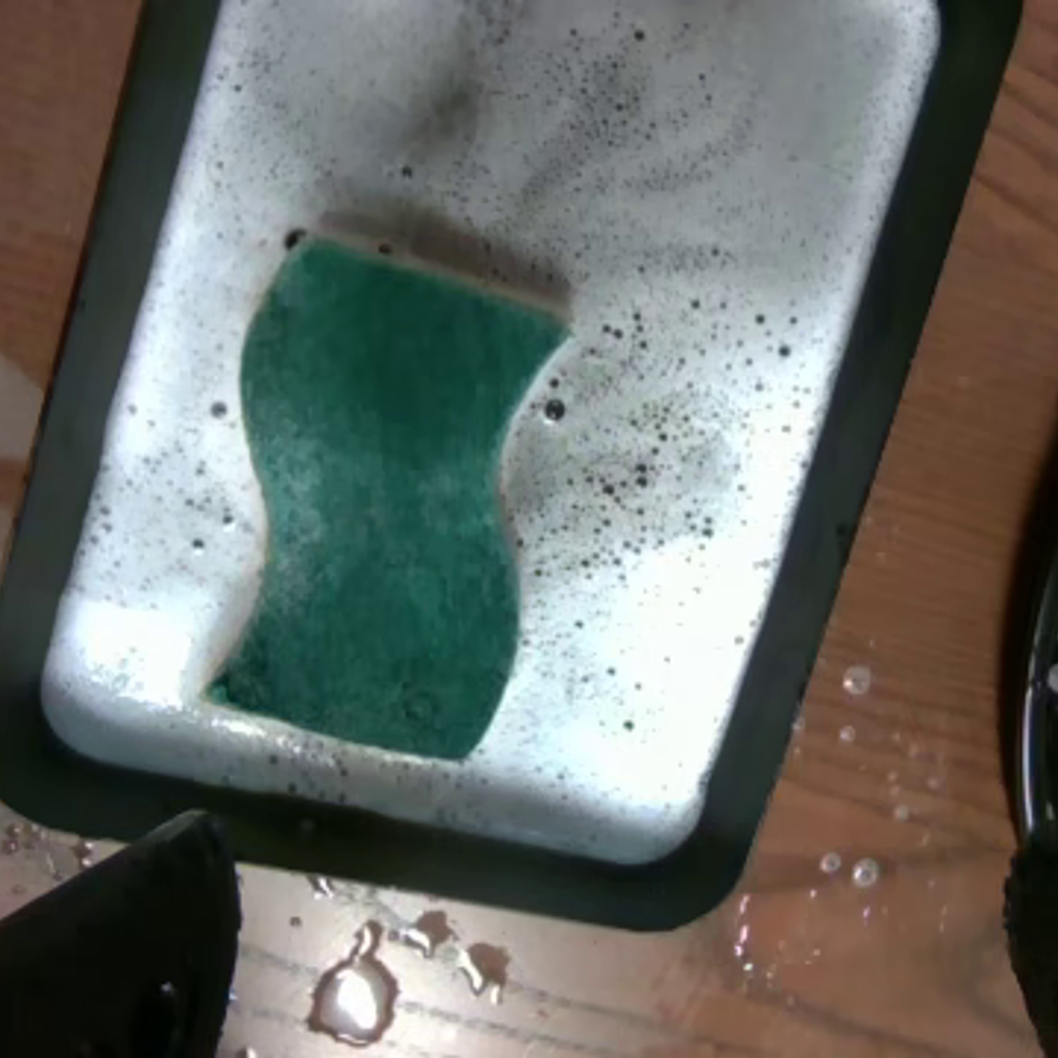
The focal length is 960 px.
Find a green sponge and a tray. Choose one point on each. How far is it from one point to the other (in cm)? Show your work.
Green sponge: at (392, 357), depth ≈ 22.0 cm
Tray: at (730, 233), depth ≈ 25.4 cm
Offset in the image plane ≈ 9.0 cm
Depth offset = 25.4 - 22.0 = 3.4 cm
Straight-line distance = sqrt(offset in the image plane^2 + depth offset^2) = sqrt(9.0^2 + 3.4^2) = 9.6 cm
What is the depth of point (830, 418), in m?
0.266
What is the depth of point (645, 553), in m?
0.261
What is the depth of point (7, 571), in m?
0.213
